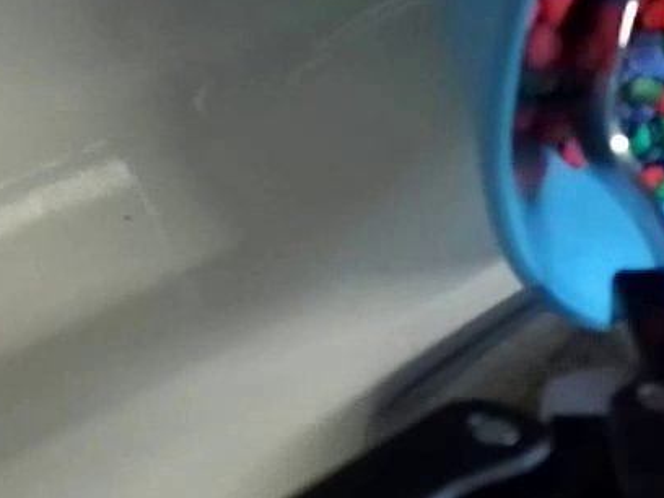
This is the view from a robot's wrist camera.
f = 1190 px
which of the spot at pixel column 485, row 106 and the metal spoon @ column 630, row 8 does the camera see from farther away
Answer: The metal spoon @ column 630, row 8
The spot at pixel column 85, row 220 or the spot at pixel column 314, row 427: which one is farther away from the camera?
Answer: The spot at pixel column 314, row 427
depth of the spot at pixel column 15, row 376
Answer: 23.2 centimeters
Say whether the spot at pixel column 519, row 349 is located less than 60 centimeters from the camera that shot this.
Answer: Yes
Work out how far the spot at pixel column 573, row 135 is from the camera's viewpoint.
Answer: 18.0 centimeters
